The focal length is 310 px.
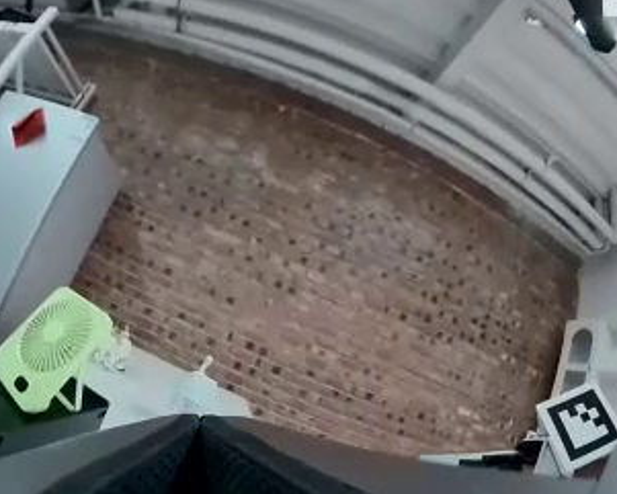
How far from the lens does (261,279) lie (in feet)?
5.40

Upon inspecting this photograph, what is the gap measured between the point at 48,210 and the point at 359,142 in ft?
5.96

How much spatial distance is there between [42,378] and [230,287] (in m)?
1.32

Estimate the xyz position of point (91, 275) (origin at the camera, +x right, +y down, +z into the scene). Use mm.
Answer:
(-1124, 146, 1348)

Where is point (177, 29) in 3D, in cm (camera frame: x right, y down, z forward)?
(-70.3, -136.9, 158.7)

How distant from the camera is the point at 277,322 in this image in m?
1.62

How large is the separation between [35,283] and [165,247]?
0.70 meters

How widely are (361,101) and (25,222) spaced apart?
1.91 meters

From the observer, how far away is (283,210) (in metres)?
1.77

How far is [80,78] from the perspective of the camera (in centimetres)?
156.4

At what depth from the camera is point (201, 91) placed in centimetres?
179.8

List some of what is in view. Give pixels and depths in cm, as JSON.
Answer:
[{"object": "fan", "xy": [52, 349], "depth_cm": 29.1}]

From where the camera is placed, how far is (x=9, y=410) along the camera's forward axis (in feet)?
0.70

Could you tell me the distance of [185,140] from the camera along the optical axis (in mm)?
1687

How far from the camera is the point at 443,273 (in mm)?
2023

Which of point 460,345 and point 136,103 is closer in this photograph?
point 136,103

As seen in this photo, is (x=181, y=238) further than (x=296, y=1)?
No

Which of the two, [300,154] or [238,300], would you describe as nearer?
[238,300]
